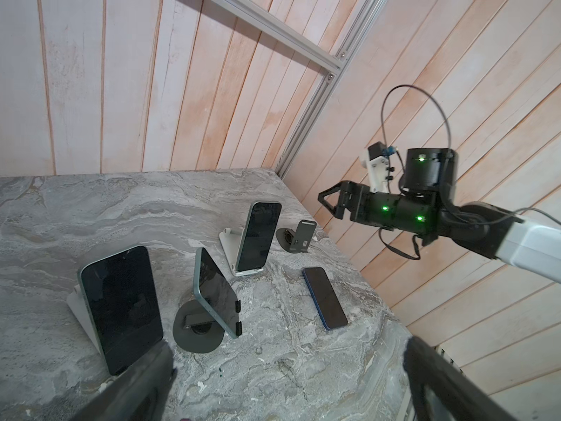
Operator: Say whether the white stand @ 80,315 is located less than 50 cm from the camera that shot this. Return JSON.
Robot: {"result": true}
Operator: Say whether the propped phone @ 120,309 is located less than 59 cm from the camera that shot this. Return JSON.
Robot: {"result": true}
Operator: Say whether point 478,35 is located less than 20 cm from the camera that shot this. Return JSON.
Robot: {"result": false}
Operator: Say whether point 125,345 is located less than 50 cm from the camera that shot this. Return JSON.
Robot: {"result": true}
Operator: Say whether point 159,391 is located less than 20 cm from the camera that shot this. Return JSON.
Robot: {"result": true}
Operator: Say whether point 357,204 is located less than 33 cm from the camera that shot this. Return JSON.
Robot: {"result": false}
